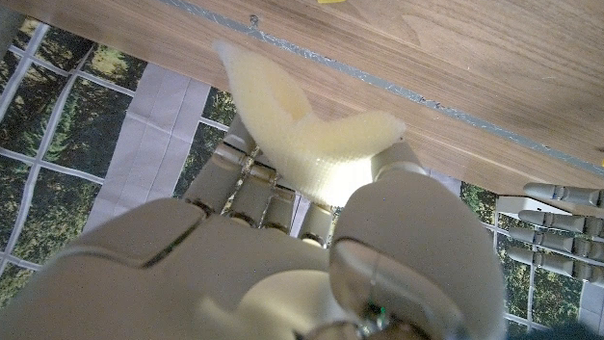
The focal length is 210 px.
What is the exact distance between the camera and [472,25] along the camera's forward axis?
178mm

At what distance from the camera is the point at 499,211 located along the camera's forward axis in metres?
0.583

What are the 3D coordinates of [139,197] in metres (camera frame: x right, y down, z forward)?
(-0.367, 0.059, 0.489)

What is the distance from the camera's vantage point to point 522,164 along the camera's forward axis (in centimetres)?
37.0

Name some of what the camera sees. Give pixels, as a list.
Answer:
- bent sponge (302, 127)

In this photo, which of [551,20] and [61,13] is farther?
[61,13]

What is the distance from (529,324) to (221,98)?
0.962m

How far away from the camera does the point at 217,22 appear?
29.0 centimetres

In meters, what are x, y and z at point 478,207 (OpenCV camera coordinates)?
(0.489, 0.097, 0.579)

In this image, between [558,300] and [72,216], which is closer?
[72,216]

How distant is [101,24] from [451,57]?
0.567 metres

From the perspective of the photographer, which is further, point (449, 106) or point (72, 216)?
point (72, 216)

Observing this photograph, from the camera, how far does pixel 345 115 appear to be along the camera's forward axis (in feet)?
1.399

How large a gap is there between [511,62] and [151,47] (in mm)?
554

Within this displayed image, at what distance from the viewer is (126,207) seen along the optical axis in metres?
0.485

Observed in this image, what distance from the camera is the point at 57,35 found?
0.507 meters

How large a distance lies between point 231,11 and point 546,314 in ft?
3.145

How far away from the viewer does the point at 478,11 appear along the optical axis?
16.7 cm
